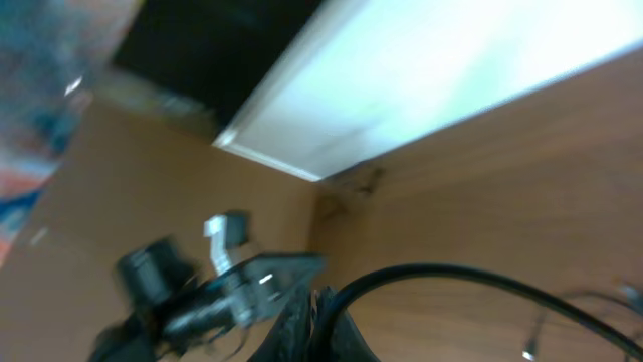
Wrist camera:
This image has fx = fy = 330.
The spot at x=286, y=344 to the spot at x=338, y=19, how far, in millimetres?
593
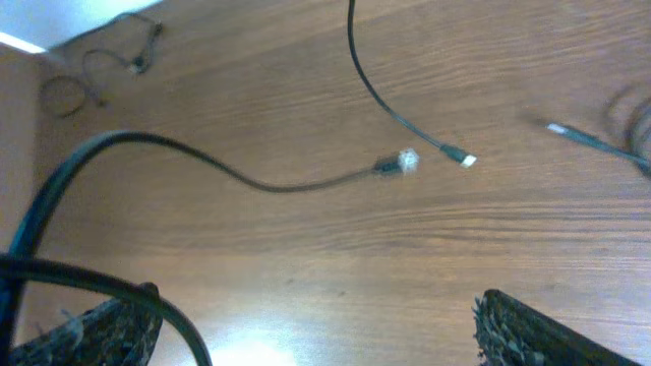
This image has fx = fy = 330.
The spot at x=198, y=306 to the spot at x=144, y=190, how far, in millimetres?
206
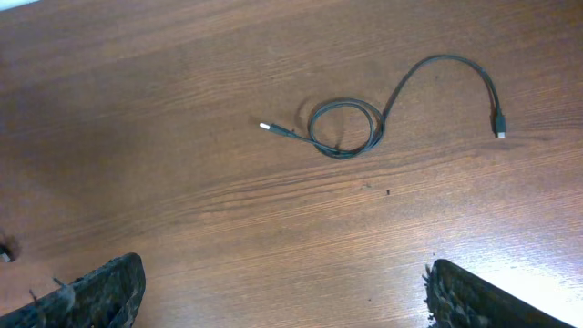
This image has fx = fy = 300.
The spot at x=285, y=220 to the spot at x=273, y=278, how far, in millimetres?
77
